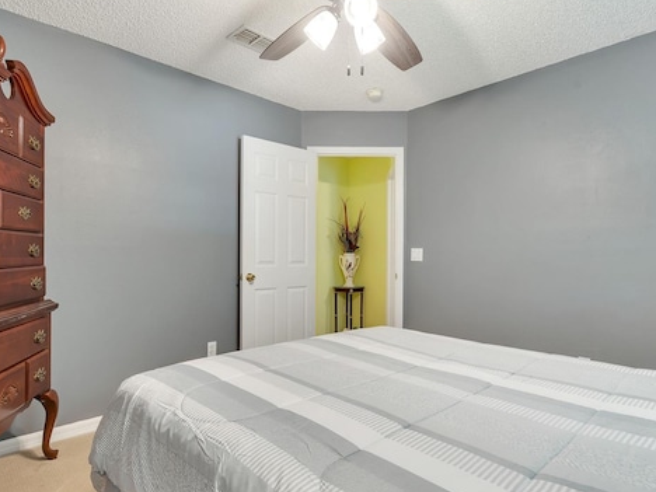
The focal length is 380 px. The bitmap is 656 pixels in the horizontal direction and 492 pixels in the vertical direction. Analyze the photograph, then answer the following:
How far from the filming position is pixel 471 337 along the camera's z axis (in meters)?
3.12

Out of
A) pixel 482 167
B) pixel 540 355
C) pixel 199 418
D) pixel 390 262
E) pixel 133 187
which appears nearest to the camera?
pixel 199 418

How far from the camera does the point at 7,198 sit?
160 centimetres

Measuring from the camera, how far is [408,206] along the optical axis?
359 centimetres

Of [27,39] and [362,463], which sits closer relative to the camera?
[362,463]

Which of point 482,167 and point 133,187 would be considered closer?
point 133,187

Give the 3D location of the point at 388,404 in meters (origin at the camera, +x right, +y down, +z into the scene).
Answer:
(0.18, 0.46, 1.10)

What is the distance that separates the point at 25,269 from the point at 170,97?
1.60 meters

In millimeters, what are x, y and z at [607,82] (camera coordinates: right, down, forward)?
(1786, -1044, 2525)

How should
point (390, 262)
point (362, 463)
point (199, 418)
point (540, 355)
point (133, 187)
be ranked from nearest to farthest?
1. point (362, 463)
2. point (199, 418)
3. point (540, 355)
4. point (133, 187)
5. point (390, 262)

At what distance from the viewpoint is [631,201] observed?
244 cm

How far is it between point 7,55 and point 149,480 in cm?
238

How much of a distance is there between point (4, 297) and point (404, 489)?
1727 millimetres

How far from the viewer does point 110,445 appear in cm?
124

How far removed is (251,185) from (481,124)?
1917 mm

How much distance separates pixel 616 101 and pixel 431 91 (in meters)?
1.25

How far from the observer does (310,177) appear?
11.8 ft

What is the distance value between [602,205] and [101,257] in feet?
10.7

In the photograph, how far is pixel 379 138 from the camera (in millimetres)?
3628

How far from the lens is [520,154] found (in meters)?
2.92

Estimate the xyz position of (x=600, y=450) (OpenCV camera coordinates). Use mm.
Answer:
(603, 454, 846)

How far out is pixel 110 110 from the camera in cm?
249

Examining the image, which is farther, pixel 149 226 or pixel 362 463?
pixel 149 226
